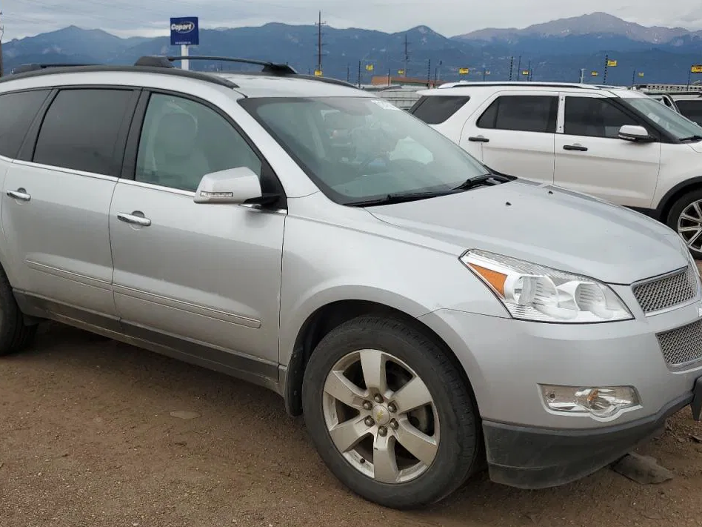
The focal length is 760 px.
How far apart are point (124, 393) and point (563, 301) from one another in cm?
279

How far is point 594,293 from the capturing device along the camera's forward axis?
9.52 feet

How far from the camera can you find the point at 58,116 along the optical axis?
4493 mm

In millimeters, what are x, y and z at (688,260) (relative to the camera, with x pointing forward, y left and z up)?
(3494, -1521, 12)

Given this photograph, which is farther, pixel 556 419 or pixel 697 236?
pixel 697 236

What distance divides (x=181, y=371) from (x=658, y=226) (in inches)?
116

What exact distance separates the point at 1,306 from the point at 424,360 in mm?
3089

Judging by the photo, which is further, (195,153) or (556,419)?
(195,153)

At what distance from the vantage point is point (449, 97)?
31.7 ft

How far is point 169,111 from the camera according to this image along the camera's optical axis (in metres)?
3.99

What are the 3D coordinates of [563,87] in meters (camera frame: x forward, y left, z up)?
(9.13, -2.50, 2.07)

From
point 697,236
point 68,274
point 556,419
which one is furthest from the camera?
point 697,236

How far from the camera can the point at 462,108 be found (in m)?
9.50

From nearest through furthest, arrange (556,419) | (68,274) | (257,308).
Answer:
(556,419), (257,308), (68,274)

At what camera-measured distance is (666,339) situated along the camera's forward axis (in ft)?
9.92

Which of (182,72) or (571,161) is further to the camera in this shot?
(571,161)

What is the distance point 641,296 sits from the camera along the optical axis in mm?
3010

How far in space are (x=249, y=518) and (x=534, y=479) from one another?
3.87ft

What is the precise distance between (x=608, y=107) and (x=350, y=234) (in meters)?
6.42

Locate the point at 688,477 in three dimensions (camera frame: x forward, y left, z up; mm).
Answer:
(3562, -1561, -992)

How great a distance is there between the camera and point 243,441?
3.91 metres

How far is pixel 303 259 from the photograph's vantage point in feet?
10.8

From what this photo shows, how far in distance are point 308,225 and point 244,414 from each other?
1.42 m
